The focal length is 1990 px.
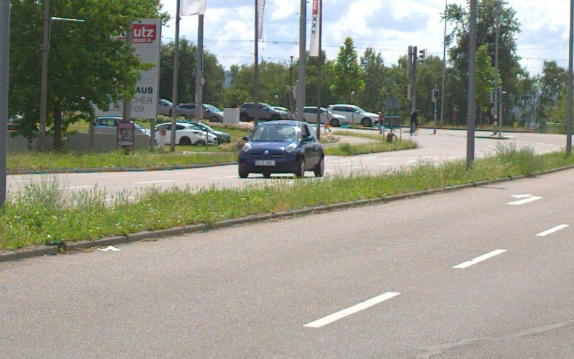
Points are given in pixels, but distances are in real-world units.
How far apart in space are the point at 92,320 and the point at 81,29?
5958 cm

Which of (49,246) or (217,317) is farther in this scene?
(49,246)

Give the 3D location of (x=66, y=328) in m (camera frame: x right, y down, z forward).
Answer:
(-1.49, 1.00, 13.44)

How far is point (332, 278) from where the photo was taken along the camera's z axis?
709 inches

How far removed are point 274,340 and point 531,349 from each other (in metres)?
1.78

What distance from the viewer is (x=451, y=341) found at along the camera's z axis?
1402cm

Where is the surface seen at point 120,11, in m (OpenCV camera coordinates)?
(-6.13, -6.13, 73.08)

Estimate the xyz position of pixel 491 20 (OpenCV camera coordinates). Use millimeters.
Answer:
(5009, -3866, 48888)

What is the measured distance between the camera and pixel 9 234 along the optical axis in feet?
62.1

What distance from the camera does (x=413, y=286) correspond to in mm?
17825

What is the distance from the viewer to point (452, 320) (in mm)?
15304

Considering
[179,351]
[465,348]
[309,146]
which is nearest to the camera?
[179,351]

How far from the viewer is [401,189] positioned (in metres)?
34.6

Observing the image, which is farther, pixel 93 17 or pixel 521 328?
pixel 93 17

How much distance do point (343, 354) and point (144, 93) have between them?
62.8m

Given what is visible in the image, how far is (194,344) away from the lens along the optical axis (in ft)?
42.7

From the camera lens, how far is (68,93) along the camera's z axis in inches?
2875

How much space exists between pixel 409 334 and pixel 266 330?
3.54 ft

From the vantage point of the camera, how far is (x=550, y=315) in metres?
16.0

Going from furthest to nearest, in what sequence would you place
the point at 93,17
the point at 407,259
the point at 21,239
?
the point at 93,17 > the point at 407,259 > the point at 21,239

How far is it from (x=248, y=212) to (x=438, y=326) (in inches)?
421

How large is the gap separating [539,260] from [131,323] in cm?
852

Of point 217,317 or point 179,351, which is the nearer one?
point 179,351
